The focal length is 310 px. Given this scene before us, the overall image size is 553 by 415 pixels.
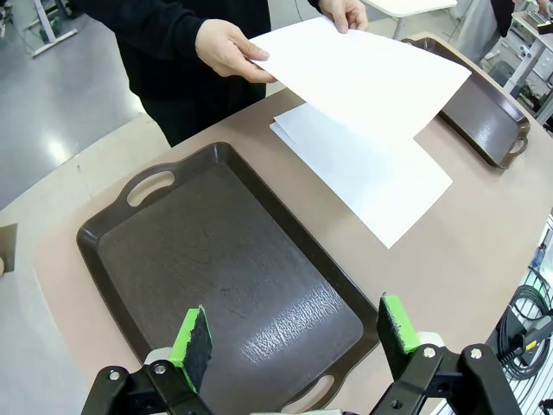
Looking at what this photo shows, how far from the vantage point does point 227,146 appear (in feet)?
1.60

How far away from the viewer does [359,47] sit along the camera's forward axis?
0.39 m

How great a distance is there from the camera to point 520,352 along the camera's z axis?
503 mm

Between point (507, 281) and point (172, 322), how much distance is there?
573 millimetres

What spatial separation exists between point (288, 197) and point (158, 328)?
0.905ft

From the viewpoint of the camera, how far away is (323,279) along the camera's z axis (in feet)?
1.42

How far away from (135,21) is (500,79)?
2774 mm

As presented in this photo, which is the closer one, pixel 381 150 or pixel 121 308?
pixel 121 308

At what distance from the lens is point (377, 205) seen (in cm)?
49.4

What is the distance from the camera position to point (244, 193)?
47.8cm

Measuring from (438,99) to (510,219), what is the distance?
14.50 inches

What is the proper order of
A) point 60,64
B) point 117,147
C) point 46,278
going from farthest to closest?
point 60,64 → point 117,147 → point 46,278

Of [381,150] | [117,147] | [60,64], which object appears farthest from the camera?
[60,64]

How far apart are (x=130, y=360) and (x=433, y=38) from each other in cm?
101.8

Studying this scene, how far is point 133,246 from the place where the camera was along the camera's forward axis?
43.2 centimetres

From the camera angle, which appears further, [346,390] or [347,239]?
[347,239]

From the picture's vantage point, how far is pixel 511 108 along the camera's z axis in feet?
2.06

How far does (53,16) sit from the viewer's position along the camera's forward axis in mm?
2068

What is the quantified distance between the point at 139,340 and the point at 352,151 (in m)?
0.46

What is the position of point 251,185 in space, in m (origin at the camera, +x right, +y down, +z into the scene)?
(-0.039, -0.042, 0.479)

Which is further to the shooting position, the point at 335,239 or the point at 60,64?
the point at 60,64

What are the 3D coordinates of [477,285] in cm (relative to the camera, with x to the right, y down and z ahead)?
(34.5, 12.6, 44.7)

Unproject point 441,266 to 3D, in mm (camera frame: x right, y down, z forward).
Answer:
(272, 89, 458)
